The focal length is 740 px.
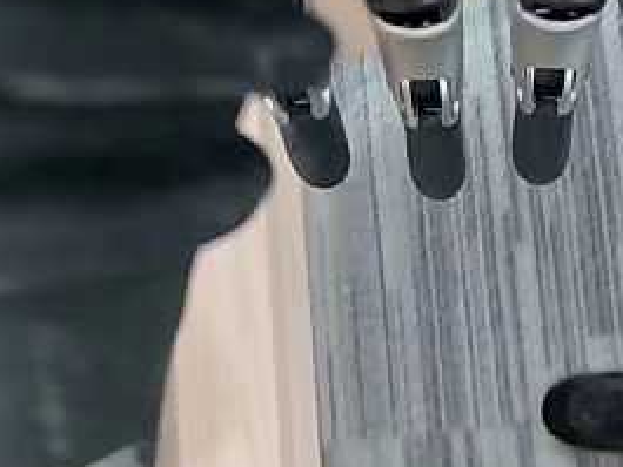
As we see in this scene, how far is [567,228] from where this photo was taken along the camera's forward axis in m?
0.643

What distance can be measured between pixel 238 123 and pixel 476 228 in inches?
25.10

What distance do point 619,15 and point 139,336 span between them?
27.46 inches

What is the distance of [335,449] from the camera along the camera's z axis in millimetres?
696

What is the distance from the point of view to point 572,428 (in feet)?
1.867

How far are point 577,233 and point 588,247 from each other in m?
0.017

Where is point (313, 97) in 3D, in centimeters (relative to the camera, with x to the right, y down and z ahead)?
(0.1, -2.5, 14.8)

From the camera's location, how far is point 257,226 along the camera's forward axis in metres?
0.709

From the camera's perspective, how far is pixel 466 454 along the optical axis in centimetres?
63.3

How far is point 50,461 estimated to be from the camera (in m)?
0.061

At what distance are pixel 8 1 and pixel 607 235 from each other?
637mm

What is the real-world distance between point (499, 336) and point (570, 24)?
21.26 inches

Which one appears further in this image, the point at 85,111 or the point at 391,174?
the point at 391,174

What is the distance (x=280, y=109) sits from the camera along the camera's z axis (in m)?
0.153

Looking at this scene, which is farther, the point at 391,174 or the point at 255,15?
the point at 391,174

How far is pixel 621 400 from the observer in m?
0.542

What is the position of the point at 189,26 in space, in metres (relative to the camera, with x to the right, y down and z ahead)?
(-0.008, -0.014, 0.055)

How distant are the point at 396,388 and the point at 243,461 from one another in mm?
154

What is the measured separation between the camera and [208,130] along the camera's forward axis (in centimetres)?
6.1

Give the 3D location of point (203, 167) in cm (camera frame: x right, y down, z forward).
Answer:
(-0.8, -0.5, 6.2)

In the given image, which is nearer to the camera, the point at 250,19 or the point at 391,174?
the point at 250,19
